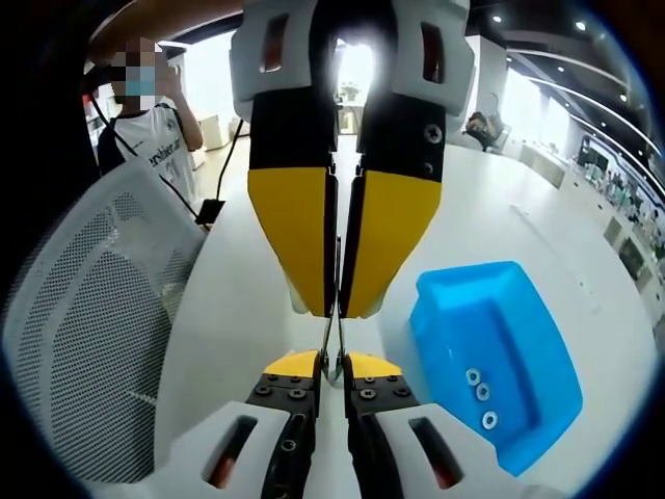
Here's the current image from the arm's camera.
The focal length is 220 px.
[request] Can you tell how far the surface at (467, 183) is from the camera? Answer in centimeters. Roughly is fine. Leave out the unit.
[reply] 42
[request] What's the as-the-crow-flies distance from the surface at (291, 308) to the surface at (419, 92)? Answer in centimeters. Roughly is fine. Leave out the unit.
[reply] 19
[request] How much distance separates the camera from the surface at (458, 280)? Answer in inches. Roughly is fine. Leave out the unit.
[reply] 6
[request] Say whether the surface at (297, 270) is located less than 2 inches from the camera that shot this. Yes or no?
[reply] No.
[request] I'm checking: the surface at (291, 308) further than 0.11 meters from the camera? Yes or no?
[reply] Yes.
